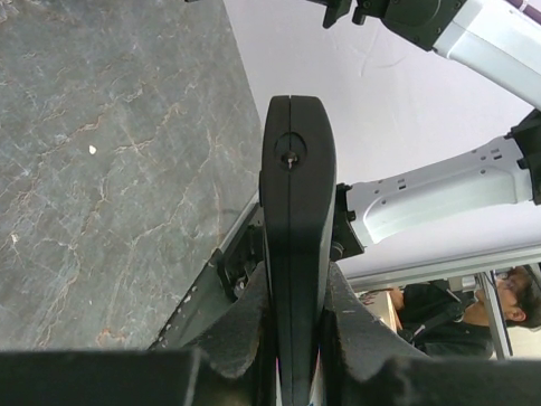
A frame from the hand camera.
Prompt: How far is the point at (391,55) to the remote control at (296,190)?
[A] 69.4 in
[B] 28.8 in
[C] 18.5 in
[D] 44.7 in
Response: [B]

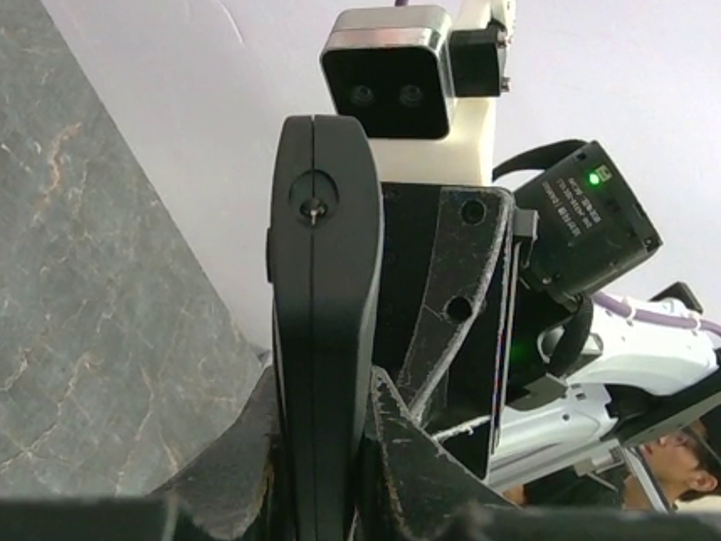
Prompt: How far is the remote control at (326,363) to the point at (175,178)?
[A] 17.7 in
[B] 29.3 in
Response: [B]

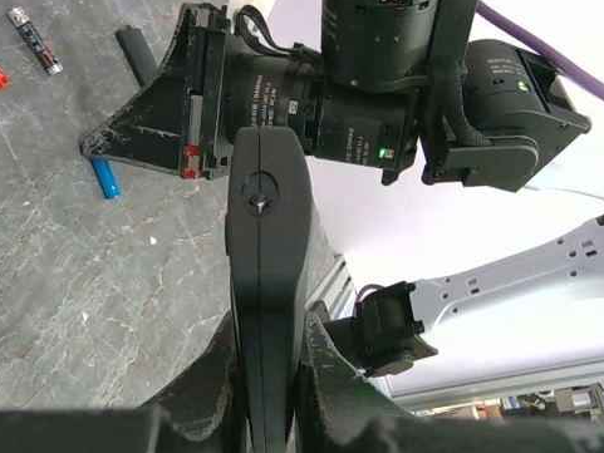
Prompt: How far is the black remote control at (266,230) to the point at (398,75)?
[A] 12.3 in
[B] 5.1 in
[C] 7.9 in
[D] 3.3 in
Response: [C]

